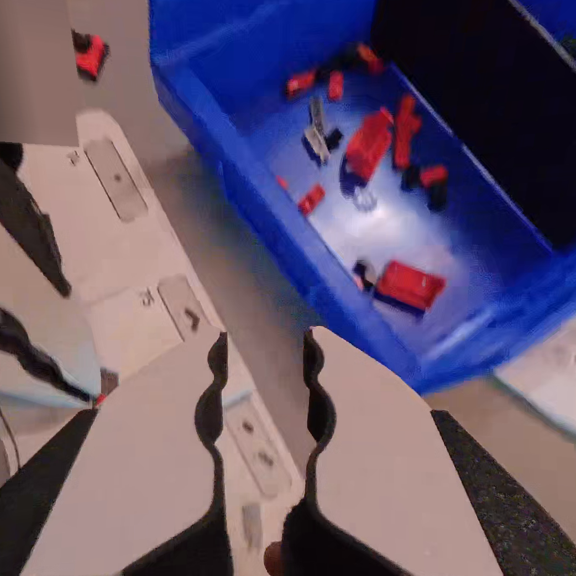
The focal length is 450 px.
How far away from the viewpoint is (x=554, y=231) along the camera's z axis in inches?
10.80

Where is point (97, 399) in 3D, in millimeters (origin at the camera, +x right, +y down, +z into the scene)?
(-99, 59, 220)

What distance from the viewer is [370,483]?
7.3 cm

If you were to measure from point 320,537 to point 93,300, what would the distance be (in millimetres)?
210

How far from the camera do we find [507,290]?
26.7cm

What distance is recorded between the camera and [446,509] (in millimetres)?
68

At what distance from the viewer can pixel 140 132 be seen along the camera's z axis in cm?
28.5

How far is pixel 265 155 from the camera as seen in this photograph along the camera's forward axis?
0.286 m

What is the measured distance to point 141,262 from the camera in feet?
0.828

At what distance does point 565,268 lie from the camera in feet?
0.715

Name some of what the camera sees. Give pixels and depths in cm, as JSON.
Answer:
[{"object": "flat black divider", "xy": [504, 84], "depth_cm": 25.8}]

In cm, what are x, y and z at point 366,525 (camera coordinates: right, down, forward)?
(1.2, 3.7, 6.5)
